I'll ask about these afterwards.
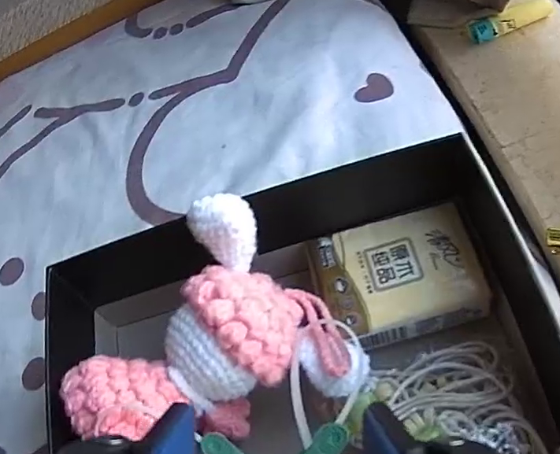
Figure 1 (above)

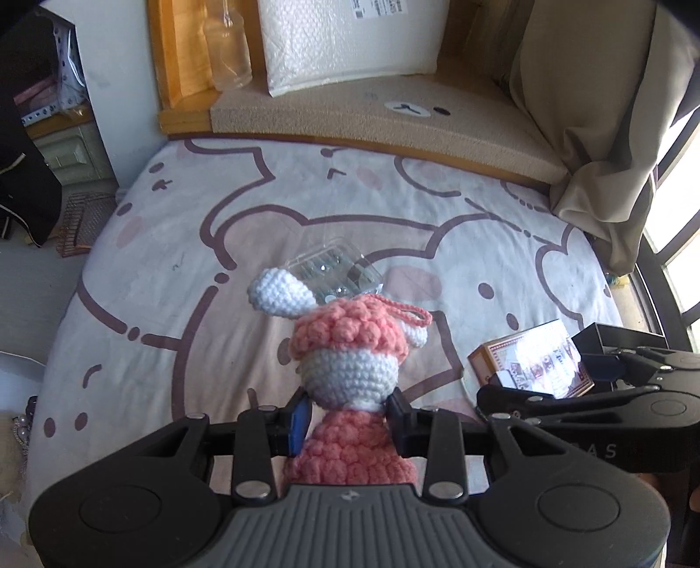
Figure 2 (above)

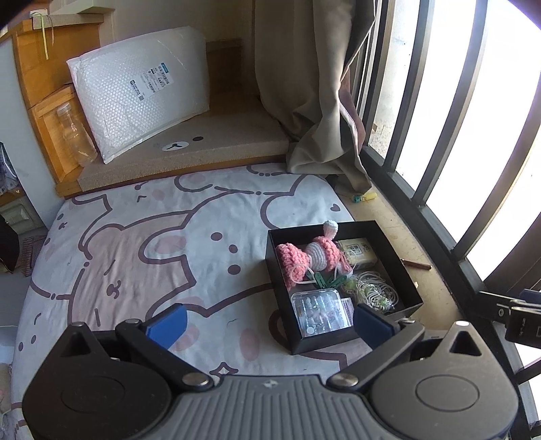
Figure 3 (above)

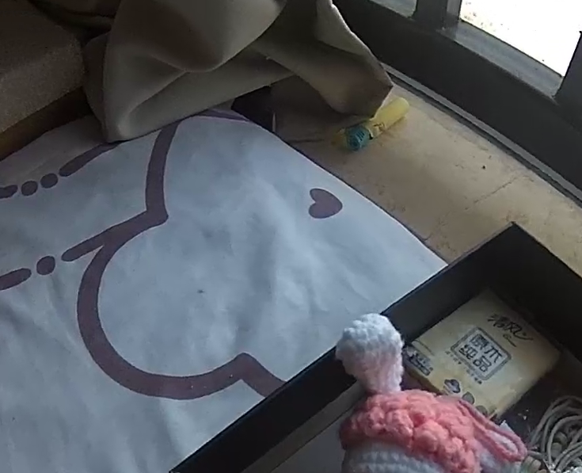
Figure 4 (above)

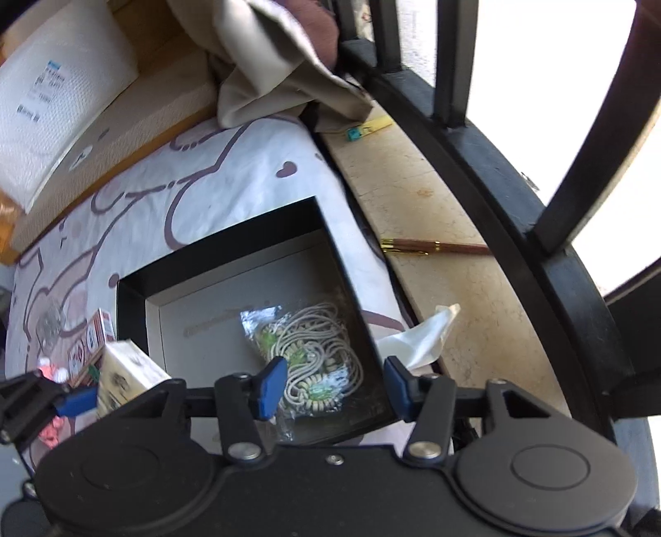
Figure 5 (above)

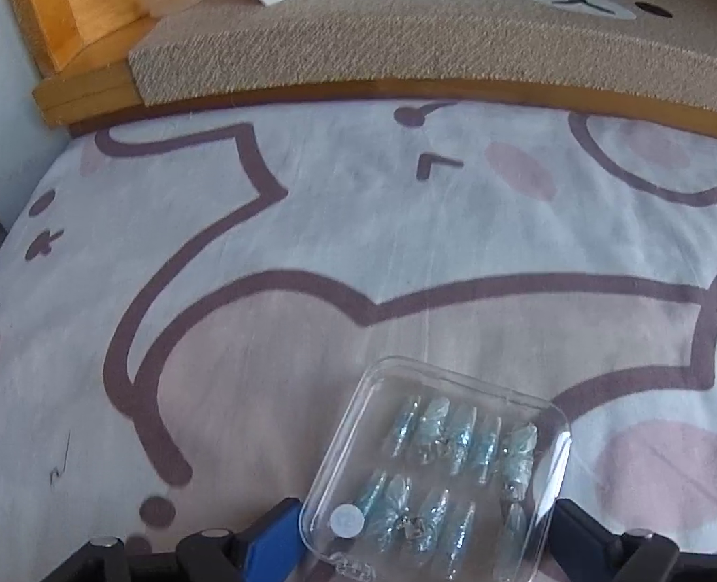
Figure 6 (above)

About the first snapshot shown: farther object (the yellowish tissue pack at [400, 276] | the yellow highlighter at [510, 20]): the yellow highlighter
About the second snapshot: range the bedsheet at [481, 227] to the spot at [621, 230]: 32.1 cm
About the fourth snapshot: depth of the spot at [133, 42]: 38.8 cm
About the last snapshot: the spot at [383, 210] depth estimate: 23.7 cm
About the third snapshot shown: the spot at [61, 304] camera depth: 33.7 cm
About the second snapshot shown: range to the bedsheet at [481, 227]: 38.3 cm
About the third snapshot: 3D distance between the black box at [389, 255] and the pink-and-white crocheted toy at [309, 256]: 14.1 cm
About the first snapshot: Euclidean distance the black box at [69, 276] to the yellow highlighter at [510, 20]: 36.7 cm
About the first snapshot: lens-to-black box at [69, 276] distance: 26.2 cm
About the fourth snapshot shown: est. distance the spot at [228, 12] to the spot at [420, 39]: 14.7 cm
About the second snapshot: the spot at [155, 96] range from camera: 32.5 cm
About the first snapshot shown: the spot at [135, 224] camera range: 34.3 cm
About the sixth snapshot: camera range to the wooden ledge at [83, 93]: 28.5 cm
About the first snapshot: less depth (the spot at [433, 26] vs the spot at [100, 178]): the spot at [100, 178]
